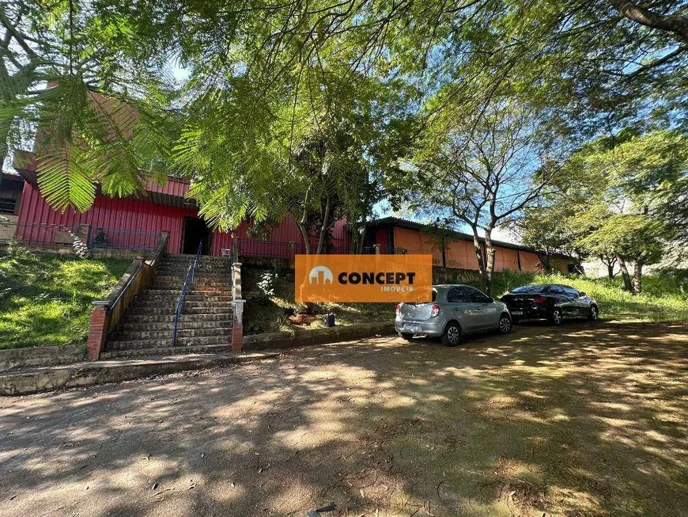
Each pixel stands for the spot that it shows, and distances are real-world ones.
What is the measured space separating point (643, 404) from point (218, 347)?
769 centimetres

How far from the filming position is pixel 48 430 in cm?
337

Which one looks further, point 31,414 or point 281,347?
point 281,347

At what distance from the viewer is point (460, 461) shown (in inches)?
91.9

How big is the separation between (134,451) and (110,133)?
3.06 metres

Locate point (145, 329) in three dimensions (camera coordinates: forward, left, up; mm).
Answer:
(7047, 5089, -1821)

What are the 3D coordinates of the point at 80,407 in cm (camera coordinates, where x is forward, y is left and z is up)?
(409, 392, -221)

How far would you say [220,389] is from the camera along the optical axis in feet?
15.0

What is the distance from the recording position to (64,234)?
416 inches

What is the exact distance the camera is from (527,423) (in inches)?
115

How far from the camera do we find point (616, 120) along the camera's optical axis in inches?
196

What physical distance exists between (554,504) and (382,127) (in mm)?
5845

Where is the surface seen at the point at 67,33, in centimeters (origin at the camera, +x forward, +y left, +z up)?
(122, 122, 99)

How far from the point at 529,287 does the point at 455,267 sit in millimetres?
7796

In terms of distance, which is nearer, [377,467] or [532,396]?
[377,467]

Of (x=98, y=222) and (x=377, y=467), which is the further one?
(x=98, y=222)

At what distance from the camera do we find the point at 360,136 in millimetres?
4953

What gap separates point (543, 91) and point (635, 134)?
2040 millimetres

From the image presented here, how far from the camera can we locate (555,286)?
414 inches

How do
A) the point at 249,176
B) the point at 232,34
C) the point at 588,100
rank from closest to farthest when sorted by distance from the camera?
1. the point at 232,34
2. the point at 249,176
3. the point at 588,100

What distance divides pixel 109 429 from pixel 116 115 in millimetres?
3796

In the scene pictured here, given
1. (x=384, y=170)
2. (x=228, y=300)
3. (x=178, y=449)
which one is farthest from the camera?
(x=228, y=300)

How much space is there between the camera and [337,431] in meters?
2.96
